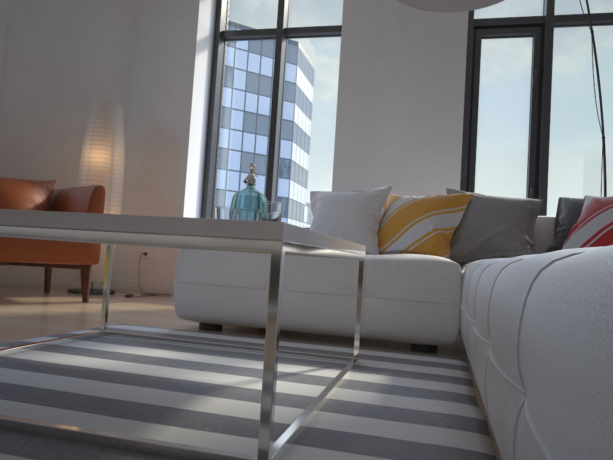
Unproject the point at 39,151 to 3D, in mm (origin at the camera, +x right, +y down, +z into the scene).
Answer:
(-2237, -655, 4454)

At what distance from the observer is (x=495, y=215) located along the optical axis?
2901 millimetres

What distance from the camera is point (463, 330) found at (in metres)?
1.94

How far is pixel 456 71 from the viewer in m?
4.13

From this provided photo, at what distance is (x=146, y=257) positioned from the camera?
466 cm

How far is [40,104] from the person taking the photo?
4463 millimetres

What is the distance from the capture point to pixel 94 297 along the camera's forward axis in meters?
3.90

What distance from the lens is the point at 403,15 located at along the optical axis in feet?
14.0

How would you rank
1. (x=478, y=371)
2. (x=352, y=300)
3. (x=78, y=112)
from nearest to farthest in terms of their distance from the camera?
1. (x=478, y=371)
2. (x=352, y=300)
3. (x=78, y=112)

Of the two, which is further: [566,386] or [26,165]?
[26,165]

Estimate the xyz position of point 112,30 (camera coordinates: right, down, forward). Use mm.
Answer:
(-1746, -1794, 4770)

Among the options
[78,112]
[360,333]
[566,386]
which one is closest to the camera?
[566,386]

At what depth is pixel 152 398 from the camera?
1.32 metres

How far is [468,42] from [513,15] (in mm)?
471

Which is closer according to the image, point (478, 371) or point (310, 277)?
point (478, 371)

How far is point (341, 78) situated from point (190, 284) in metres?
2.49

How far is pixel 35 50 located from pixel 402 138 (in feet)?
10.3

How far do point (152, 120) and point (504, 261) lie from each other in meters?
4.13

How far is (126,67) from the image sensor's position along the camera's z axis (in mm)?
4829

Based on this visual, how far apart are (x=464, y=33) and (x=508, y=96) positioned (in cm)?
71

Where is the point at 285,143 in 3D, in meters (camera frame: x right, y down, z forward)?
(-0.19, -0.80, 4.92)

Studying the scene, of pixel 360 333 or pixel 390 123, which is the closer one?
pixel 360 333

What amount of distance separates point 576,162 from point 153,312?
3.47 metres
